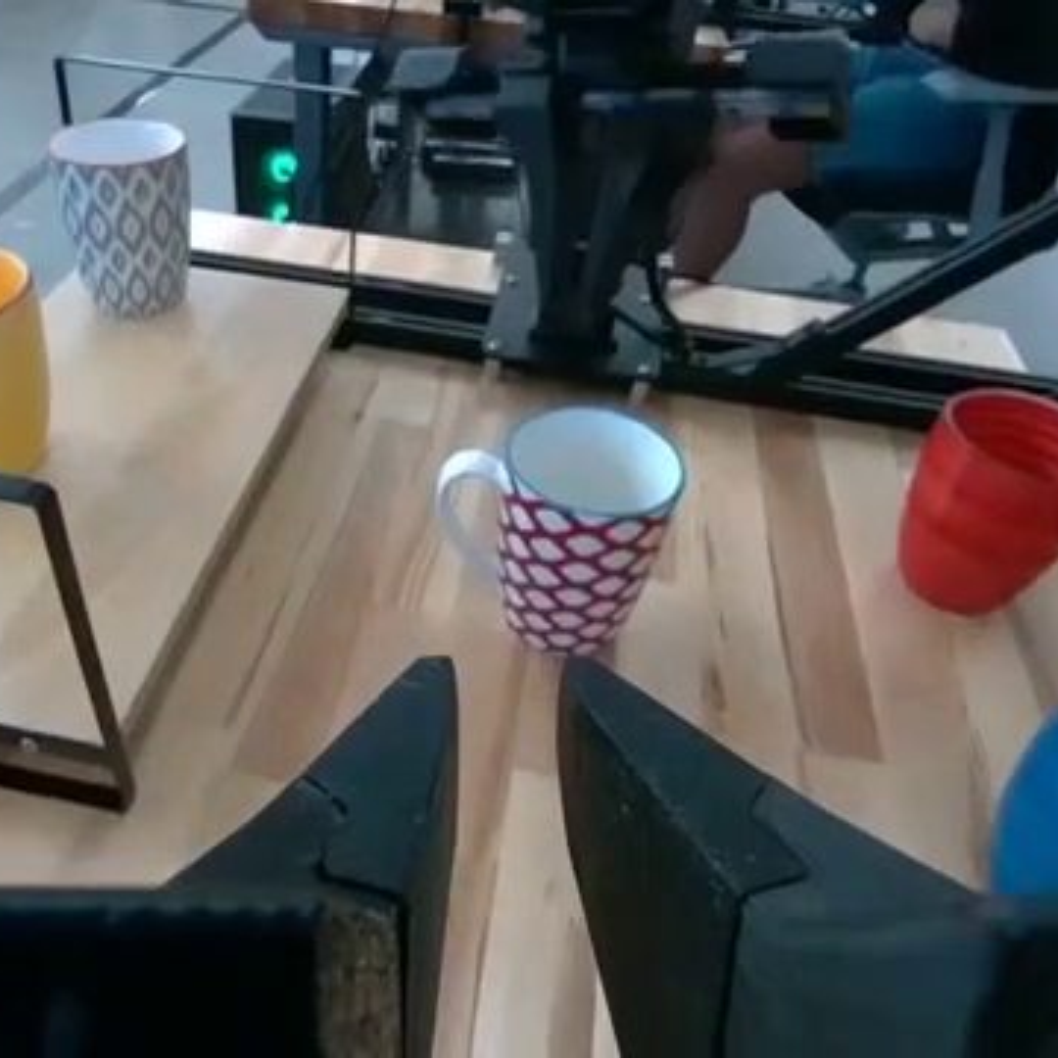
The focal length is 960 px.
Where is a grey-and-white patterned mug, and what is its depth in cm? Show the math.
Location: (116, 160)
Endpoints: (120, 119), (120, 315)
Apparent size = 315 − 119 = 196 px
Physical size ≈ 12.0 cm
Distance from the camera = focal length × physical size ÷ apparent size = 960 × 12.0 ÷ 196 = 58.8 cm
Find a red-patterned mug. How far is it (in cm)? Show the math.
Location: (586, 471)
Endpoints: (492, 576), (673, 445)
Apparent size = √((673 − 492)² + (576 − 445)²) = 223 px
Physical size ≈ 10.9 cm
Distance from the camera = focal length × physical size ÷ apparent size = 960 × 10.9 ÷ 223 = 46.9 cm
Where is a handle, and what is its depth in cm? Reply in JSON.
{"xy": [474, 465], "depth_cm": 45.5}
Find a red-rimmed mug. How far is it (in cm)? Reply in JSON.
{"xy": [977, 548], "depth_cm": 49.8}
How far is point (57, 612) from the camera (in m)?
0.432
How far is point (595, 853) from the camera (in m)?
0.090
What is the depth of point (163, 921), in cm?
3.5
